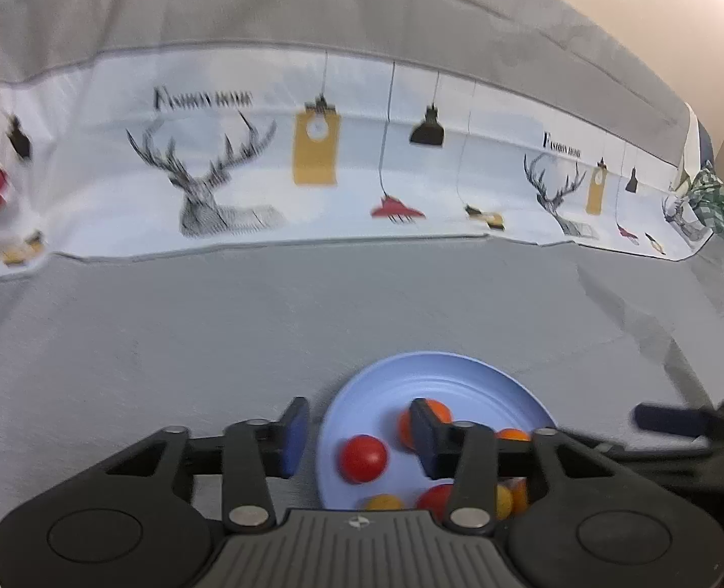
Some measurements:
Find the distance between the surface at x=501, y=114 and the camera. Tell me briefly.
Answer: The surface at x=501, y=114 is at a depth of 53.6 centimeters.
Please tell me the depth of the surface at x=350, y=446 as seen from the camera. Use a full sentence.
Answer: The z-distance from the camera to the surface at x=350, y=446 is 22.3 centimeters.
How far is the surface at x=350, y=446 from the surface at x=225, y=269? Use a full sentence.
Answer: The 3D distance between the surface at x=350, y=446 and the surface at x=225, y=269 comes to 21.5 centimeters.
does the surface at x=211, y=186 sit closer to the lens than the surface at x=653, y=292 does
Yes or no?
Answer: Yes.
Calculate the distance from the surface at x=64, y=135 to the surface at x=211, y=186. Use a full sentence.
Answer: The actual distance between the surface at x=64, y=135 and the surface at x=211, y=186 is close to 21.5 centimeters.
